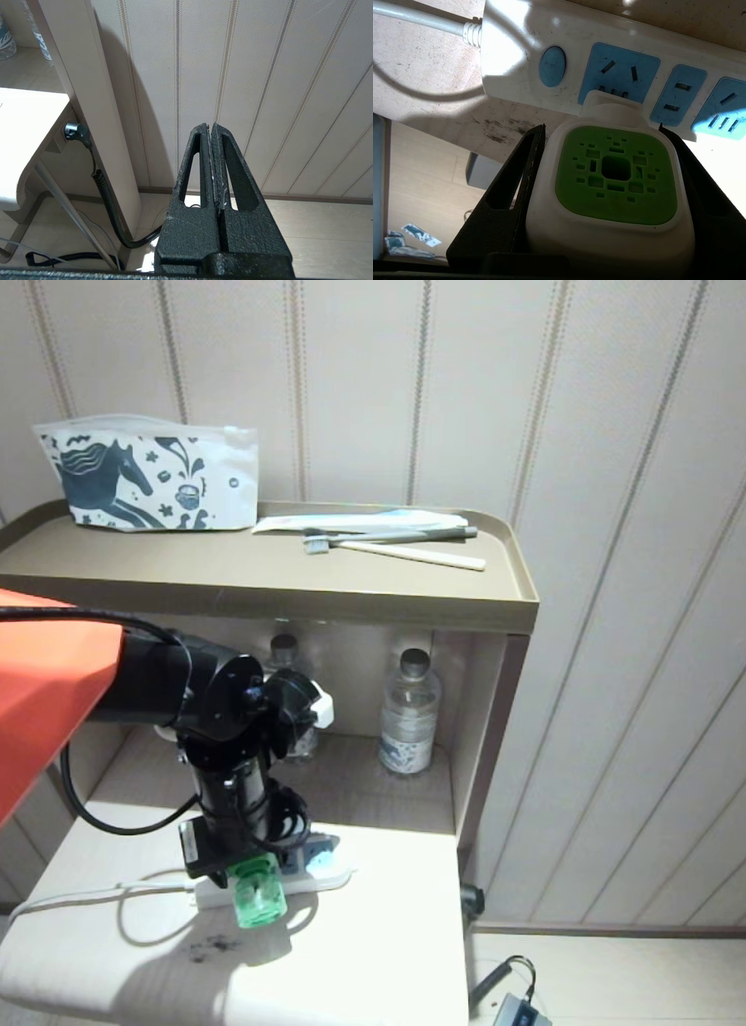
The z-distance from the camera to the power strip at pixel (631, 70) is 126 mm.
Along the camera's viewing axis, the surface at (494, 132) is 189 mm out.
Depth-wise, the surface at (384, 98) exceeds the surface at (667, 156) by 93 mm.
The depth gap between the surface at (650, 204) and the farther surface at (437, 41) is 76 mm.
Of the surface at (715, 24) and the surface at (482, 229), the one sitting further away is the surface at (715, 24).
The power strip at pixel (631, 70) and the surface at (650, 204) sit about 75 mm from each other.
